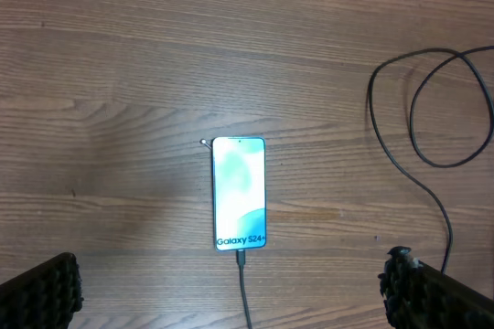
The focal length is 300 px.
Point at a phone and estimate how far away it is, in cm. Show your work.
Position in the image: (237, 151)
Endpoints: (238, 137), (240, 248)
Size in the image = √((240 − 238)² + (248 − 137)²) = 111 px
True size ≈ 15.6 cm
Depth = focal length × true size ÷ size in the image = 300 × 15.6 ÷ 111 = 42.2 cm
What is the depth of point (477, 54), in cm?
50.3
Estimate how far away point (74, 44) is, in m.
0.377
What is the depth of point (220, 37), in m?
0.414
